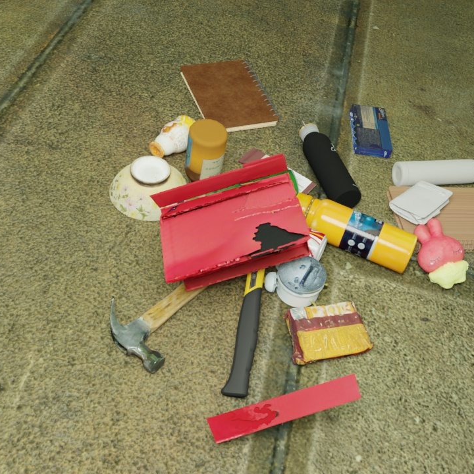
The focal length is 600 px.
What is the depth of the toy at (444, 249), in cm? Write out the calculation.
Edge pixels: (419, 224), (451, 288)
Physical size across the view ≈ 13.1 cm
Apparent size = √((451 − 419)² + (288 − 224)²) = 72 px
Distance = focal length × physical size / apparent size = 600 × 13.1 / 72 = 109.2 cm
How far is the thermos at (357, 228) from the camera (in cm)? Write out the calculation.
Edge pixels: (297, 197), (415, 246)
Physical size across the view ≈ 23.7 cm
Apparent size = √((415 − 297)² + (246 − 197)²) = 128 px
Distance = focal length × physical size / apparent size = 600 × 23.7 / 128 = 111.1 cm
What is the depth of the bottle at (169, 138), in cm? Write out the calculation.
Edge pixels: (190, 117), (159, 157)
Physical size across the view ≈ 10.0 cm
Apparent size = √((190 − 159)² + (157 − 117)²) = 51 px
Distance = focal length × physical size / apparent size = 600 × 10.0 / 51 = 117.6 cm
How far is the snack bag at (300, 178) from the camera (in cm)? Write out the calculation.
Edge pixels: (244, 154), (313, 188)
Physical size across the view ≈ 15.6 cm
Apparent size = √((313 − 244)² + (188 − 154)²) = 77 px
Distance = focal length × physical size / apparent size = 600 × 15.6 / 77 = 121.6 cm
